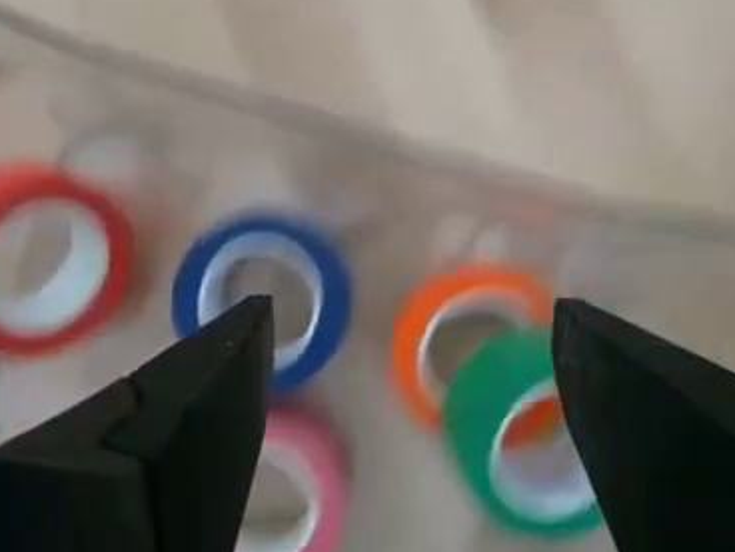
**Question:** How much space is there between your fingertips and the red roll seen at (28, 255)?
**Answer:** 19.8 cm.

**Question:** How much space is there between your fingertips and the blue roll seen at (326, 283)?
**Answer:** 10.6 cm.

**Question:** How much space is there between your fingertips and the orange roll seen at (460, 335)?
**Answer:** 11.8 cm.

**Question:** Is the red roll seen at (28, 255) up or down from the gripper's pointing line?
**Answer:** Down.

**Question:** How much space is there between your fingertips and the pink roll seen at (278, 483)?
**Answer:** 16.1 cm.

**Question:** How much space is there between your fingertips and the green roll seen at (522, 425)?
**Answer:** 10.4 cm.

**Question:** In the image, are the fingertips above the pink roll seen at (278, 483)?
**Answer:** Yes.

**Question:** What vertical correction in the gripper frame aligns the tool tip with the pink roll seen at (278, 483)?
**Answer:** Down by 12.3 cm.

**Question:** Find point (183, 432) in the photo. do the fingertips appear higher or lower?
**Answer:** Higher.

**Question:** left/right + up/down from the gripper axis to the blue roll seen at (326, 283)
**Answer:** Left by 2.1 cm; down by 4.0 cm.

